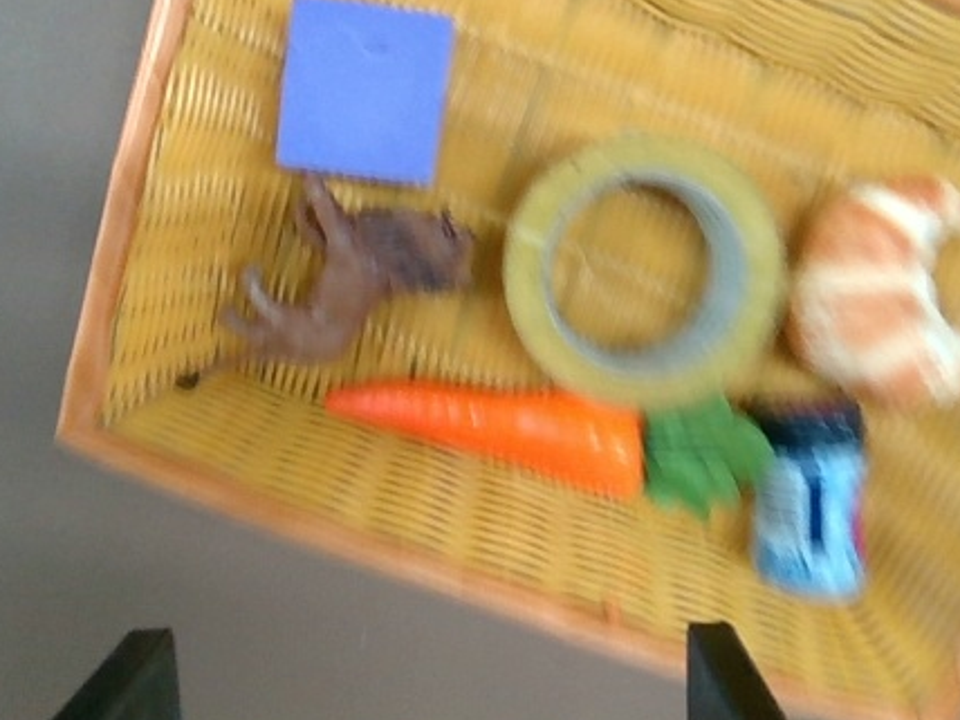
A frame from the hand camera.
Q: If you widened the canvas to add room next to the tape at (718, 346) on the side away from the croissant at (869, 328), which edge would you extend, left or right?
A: left
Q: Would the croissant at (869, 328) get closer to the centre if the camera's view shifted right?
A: yes
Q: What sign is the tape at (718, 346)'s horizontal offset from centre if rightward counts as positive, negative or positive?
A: positive
